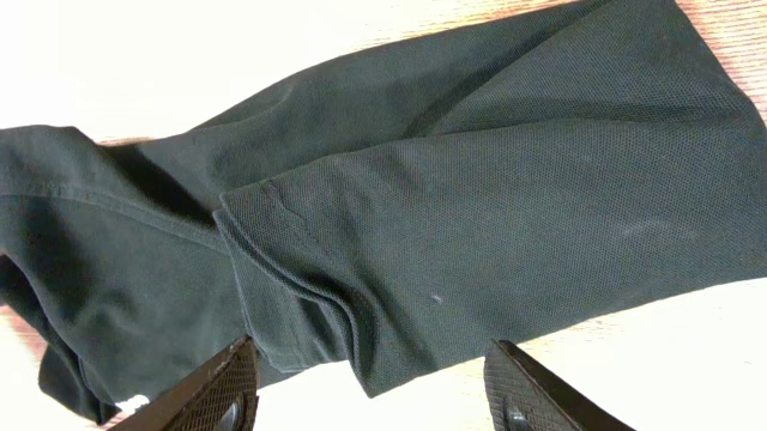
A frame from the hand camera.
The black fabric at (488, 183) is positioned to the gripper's right.
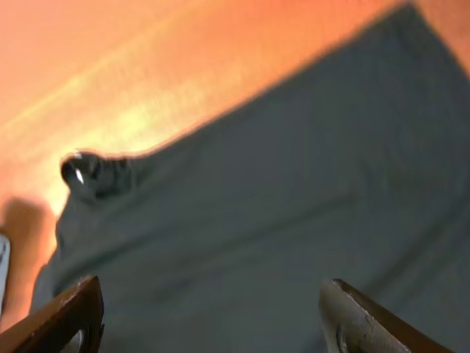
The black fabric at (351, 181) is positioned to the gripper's right.
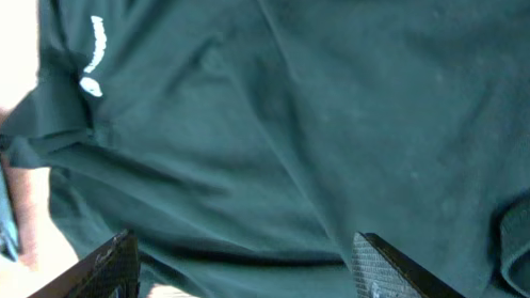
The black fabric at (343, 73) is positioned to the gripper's right.
